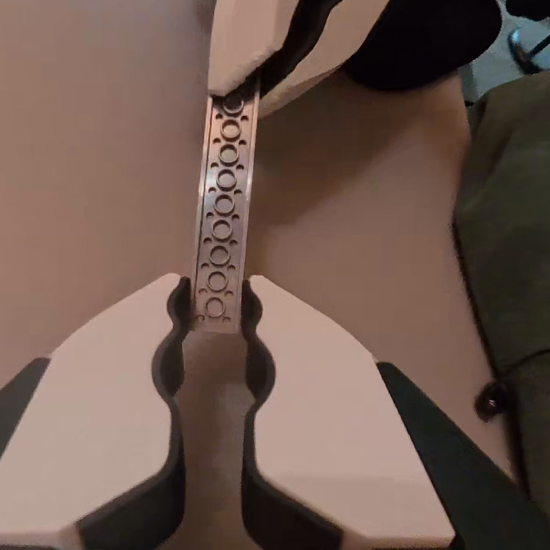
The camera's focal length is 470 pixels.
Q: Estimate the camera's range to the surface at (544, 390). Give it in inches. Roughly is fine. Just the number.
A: 9
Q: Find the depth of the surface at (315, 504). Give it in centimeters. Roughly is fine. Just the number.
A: 7
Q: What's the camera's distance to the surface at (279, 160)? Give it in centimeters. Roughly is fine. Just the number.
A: 24
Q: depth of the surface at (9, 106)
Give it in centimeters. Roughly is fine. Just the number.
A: 18
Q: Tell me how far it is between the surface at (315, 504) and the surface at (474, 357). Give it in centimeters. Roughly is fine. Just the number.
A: 21
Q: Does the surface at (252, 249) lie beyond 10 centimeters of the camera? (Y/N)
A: Y
